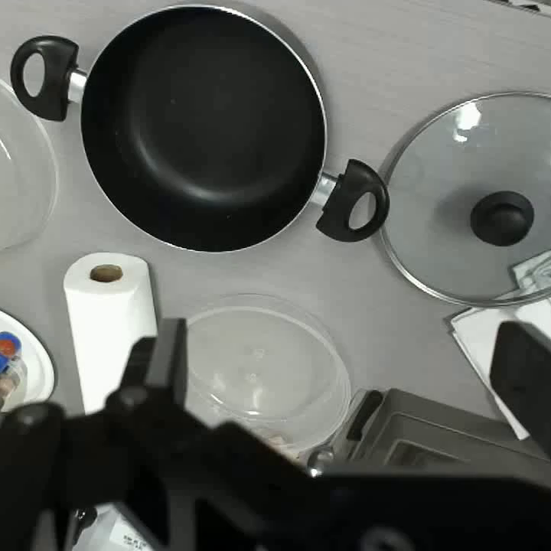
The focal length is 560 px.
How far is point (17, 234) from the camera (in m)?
0.76
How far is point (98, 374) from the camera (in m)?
0.78
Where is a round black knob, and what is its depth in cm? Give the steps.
Location: (502, 215)
Edge pixels: (502, 191), (502, 246)
Apparent size = 246 − 191 = 55 px
True size ≈ 5.6 cm
Distance from the camera = focal length × true size ÷ apparent size = 560 × 5.6 ÷ 55 = 57.0 cm
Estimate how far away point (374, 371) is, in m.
0.79
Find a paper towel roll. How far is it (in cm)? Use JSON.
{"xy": [107, 278], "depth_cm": 74.7}
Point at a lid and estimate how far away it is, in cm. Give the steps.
Location: (509, 177)
Edge pixels: (496, 305), (518, 91)
Apparent size = √((518 − 496)² + (305 − 91)²) = 215 px
True size ≈ 25.1 cm
Distance from the camera = focal length × true size ÷ apparent size = 560 × 25.1 ÷ 215 = 65.4 cm
